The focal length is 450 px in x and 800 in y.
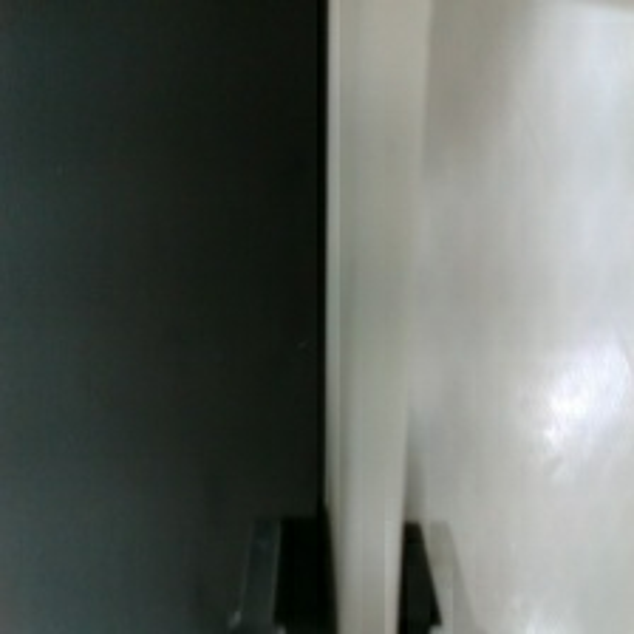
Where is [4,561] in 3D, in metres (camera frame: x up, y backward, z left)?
(-0.054, -0.170, 0.121)

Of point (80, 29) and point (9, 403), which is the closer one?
point (80, 29)

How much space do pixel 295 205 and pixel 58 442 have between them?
0.322ft

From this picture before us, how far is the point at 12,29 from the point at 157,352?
68 mm

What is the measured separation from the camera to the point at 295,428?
0.152 metres

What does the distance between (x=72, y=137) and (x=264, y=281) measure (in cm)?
6.3

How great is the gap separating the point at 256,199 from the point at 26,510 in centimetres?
11.0

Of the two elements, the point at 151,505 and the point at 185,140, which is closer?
the point at 185,140

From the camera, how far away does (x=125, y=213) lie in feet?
0.463

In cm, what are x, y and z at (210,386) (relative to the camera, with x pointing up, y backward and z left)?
(-1.4, -15.3, 3.8)

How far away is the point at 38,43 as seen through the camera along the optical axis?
13.1 cm

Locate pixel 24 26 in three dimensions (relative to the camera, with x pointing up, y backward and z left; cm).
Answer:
(4.7, -13.1, 8.7)

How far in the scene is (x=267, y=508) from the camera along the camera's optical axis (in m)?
0.161

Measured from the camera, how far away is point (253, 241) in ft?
0.466

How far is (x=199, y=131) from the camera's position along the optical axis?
0.136 metres

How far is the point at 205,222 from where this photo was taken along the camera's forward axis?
14.1cm

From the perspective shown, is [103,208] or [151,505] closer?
[103,208]

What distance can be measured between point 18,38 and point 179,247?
0.057m

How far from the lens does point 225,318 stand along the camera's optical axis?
14.8 cm

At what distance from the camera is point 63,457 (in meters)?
0.160

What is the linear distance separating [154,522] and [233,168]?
0.265ft
